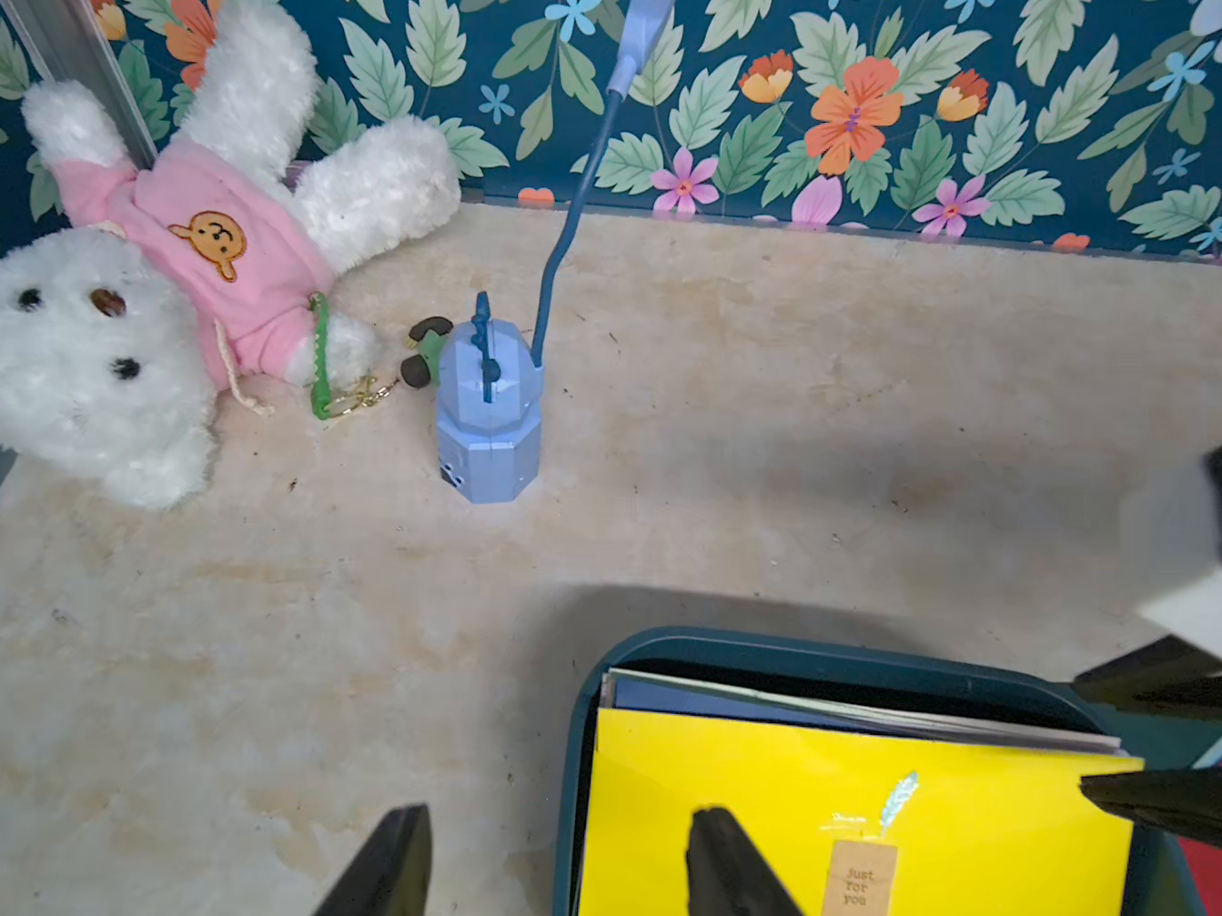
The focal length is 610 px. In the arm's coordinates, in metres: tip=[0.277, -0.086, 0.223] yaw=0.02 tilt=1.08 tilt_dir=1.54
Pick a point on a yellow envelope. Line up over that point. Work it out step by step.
Yellow envelope: pixel (1005, 896)
Spot straight below the gripper: (527, 907)
Gap right in the image ~ 0.181 m
Gap up in the image ~ -0.001 m
Image right, in the arm's axes = (cos(yaw), sin(yaw)) = (cos(0.02), sin(0.02)) = (1.000, 0.020)
Image up, in the arm's axes = (-sin(yaw), cos(yaw)) = (-0.020, 1.000)
Move = gap right * image right + gap up * image up = 0.181 * (1.000, 0.020) + (-0.001) * (-0.020, 1.000) = (0.181, 0.003) m
Target = tip + move = (0.277, -0.086) + (0.181, 0.003) = (0.458, -0.083) m
Distance to move = sqrt(0.181**2 + 0.003**2) = 0.181 m
Already lined up (within 0.02 m)? 0.181 >= 0.02, so no
